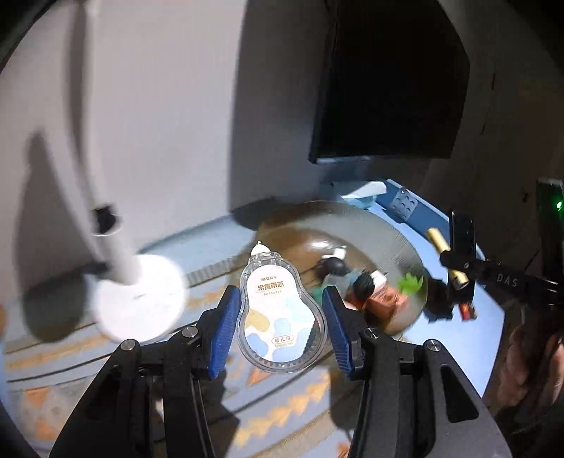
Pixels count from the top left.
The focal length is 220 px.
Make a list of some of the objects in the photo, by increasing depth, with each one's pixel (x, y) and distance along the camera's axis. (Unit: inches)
- white lamp: [142, 297], 10.0 in
- black round object: [363, 287], 11.2 in
- black round object: [334, 265], 12.8 in

